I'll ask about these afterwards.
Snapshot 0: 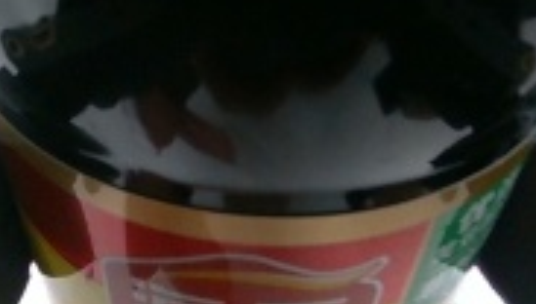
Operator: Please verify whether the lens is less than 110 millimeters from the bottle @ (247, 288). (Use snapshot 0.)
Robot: Yep
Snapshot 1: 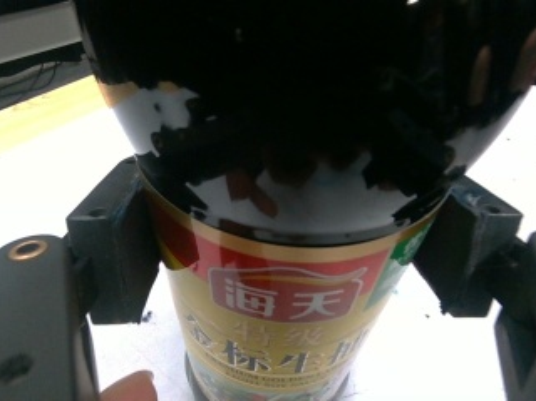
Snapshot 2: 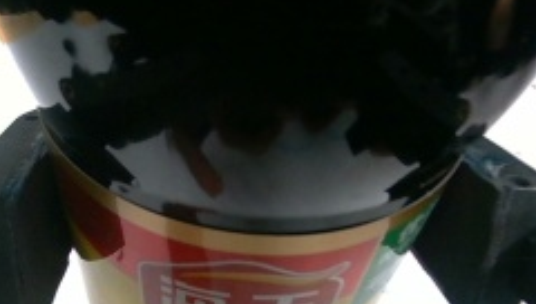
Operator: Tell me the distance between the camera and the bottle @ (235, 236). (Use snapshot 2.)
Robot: Around 67 millimeters
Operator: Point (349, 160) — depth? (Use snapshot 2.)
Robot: Around 60 millimeters
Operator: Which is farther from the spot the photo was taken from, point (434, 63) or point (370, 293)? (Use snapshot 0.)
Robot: Point (370, 293)
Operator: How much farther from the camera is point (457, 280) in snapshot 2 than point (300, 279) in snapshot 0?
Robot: 22 millimeters
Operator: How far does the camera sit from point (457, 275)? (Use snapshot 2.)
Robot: Around 94 millimeters
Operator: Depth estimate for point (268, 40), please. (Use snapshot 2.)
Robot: Around 48 millimeters
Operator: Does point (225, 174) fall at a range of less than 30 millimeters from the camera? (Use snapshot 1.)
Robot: Nope
